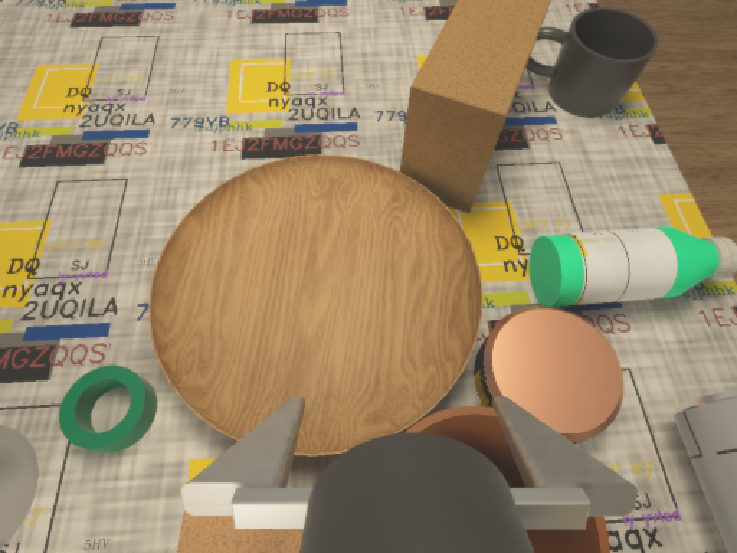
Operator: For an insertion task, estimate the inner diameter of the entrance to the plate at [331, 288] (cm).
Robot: 21.7 cm
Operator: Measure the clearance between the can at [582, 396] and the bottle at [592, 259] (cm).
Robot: 0.5 cm
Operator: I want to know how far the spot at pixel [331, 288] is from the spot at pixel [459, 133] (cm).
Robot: 13.9 cm
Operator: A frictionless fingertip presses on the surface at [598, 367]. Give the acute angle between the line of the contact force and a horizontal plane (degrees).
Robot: 90 degrees
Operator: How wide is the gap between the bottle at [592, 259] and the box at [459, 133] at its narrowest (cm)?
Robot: 5.5 cm
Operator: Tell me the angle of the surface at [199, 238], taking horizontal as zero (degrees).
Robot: 35 degrees
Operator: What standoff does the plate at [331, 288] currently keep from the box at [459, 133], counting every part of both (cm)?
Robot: 0.6 cm
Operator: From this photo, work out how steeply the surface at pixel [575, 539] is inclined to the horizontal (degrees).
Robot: 86 degrees
